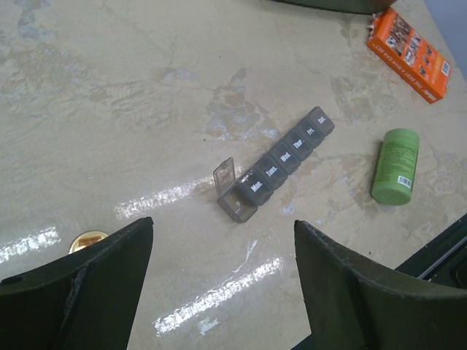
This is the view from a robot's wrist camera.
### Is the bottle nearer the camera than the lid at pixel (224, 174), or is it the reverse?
the lid

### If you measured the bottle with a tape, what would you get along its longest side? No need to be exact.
11 centimeters

